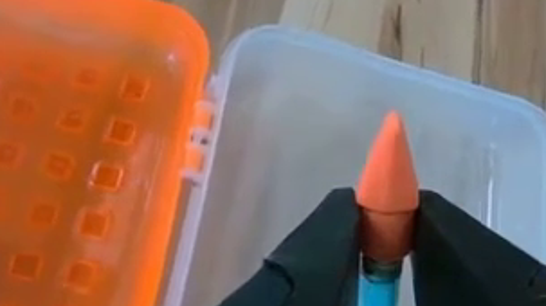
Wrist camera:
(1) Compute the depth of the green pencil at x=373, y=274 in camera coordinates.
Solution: 101 mm
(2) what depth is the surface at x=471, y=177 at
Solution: 246 mm
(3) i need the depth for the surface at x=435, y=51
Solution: 263 mm
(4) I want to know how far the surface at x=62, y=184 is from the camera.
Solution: 216 mm
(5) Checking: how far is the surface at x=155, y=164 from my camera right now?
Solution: 224 mm
